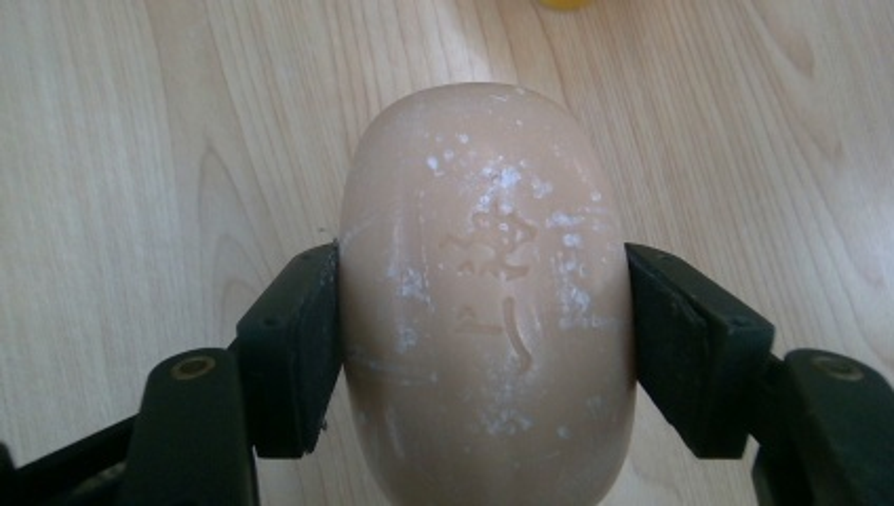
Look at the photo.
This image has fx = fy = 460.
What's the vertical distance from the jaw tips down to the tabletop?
The drop is 4.6 centimetres.

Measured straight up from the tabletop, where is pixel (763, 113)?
Its height is 0.0 centimetres.

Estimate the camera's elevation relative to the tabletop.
It's 15.8 centimetres up.

